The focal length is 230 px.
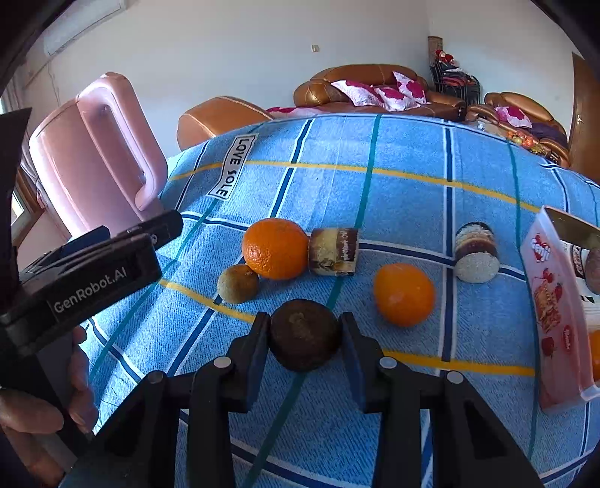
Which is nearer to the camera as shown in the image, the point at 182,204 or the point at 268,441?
the point at 268,441

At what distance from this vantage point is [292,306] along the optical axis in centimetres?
11.3

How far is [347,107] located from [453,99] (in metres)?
1.879

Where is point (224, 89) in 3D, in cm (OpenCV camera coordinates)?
(-70.6, -152.5, 158.3)

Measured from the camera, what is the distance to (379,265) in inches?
6.22

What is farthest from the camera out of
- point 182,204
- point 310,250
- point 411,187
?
point 182,204

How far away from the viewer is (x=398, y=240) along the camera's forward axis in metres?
0.168

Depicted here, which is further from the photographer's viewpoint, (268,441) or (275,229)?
(275,229)

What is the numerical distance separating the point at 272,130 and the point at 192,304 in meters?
0.216

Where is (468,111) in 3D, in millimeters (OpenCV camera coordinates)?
(2153, -1903, 1928)

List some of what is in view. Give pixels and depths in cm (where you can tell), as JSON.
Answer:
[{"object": "pink snack box", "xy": [551, 300]}, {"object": "dark brown round fruit", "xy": [305, 340], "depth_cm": 10.1}, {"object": "blue checked cloth", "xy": [405, 195], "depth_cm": 18.4}, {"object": "smaller orange", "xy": [404, 295], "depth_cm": 11.3}, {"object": "small greenish-brown fruit", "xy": [238, 283], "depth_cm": 14.6}]

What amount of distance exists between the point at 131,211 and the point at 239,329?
20.5cm

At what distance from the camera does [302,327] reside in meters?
0.104

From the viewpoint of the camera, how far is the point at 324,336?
0.103 m

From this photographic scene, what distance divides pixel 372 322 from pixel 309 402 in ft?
0.197

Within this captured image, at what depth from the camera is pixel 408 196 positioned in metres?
0.183

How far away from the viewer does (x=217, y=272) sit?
0.177 meters

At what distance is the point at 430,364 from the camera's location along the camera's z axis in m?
0.104
